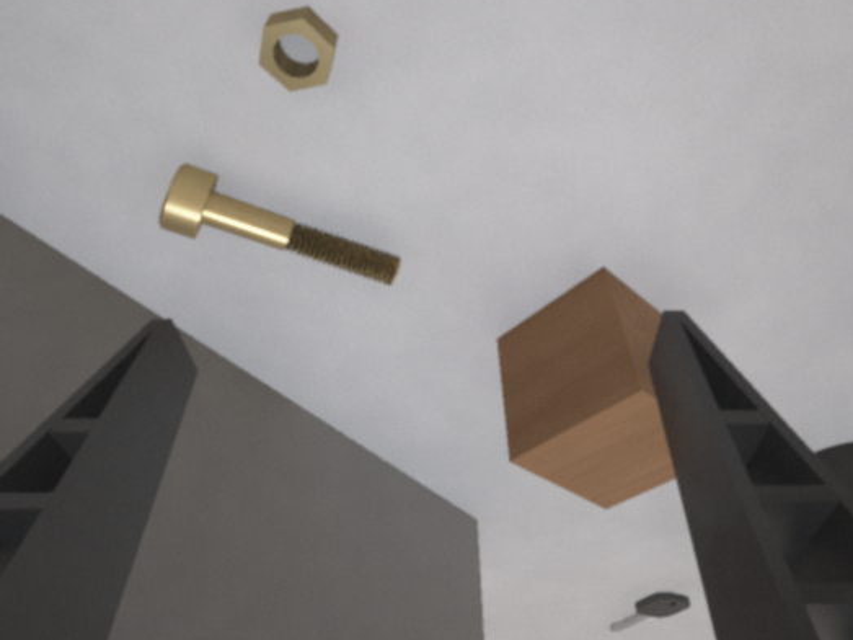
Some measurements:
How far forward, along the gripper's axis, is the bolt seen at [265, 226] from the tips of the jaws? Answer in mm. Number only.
32

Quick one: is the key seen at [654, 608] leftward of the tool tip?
Nope

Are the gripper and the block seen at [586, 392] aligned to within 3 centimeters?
Nope

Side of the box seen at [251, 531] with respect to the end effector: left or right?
left

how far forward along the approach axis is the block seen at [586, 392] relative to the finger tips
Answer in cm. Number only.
1.3

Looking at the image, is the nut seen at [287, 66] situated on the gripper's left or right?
left

